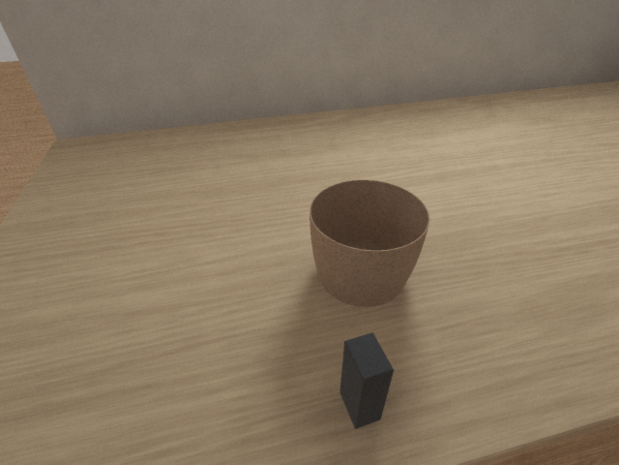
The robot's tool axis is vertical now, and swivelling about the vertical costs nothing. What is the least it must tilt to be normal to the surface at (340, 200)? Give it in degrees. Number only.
87
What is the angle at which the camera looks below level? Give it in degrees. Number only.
40
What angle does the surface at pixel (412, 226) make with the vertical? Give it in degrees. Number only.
5
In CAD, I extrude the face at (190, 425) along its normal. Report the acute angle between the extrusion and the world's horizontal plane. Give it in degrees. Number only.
90
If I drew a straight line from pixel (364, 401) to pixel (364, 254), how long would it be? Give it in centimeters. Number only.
16.4
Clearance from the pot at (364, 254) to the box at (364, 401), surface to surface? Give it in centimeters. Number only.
10.4
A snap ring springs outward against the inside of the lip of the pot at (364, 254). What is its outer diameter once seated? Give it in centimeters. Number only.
15.9
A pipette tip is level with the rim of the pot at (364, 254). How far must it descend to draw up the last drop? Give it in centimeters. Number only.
11.6
